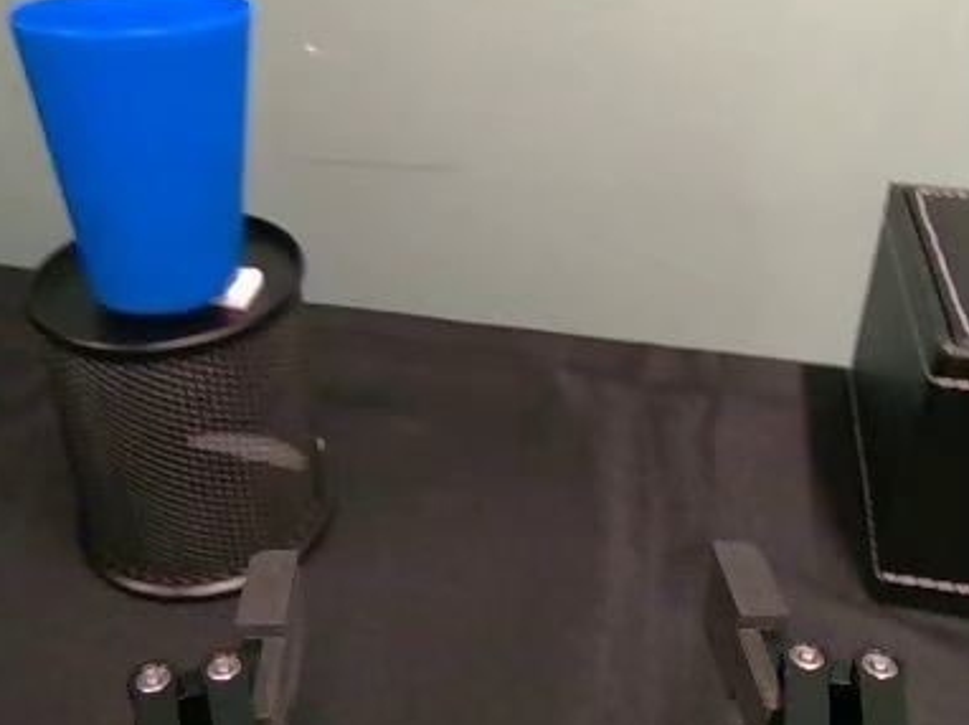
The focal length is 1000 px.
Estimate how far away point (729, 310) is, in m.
0.770
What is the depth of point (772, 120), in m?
0.698
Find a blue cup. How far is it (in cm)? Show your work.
Pixel: (135, 69)
Endpoints: (49, 149), (244, 149)
Apparent size = 244 - 49 = 195 px
Real size ≈ 4.9 cm
Depth = focal length · real size / apparent size = 1000 · 4.9 / 195 = 25.1 cm
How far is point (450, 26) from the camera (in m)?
0.718
